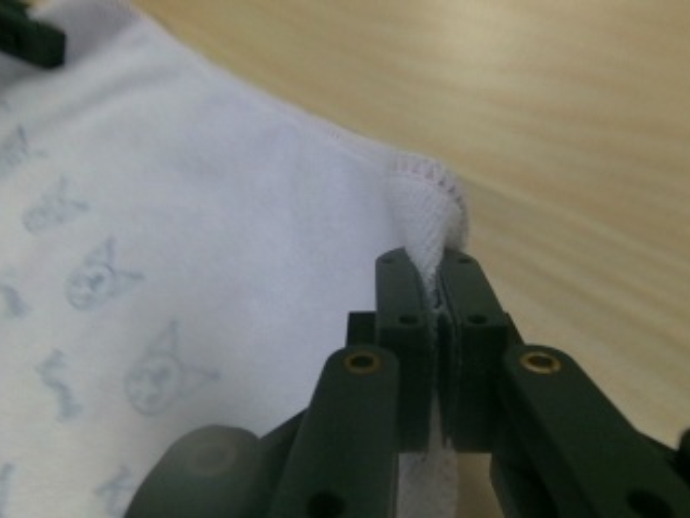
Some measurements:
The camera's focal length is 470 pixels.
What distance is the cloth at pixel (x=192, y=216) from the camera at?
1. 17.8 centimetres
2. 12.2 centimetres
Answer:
1
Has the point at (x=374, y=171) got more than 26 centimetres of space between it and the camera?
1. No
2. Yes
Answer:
1
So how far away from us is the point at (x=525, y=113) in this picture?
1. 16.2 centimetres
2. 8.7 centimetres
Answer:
1
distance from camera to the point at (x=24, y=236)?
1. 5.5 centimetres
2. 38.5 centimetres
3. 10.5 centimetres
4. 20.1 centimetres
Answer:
4
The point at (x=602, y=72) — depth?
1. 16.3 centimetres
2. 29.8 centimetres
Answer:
1
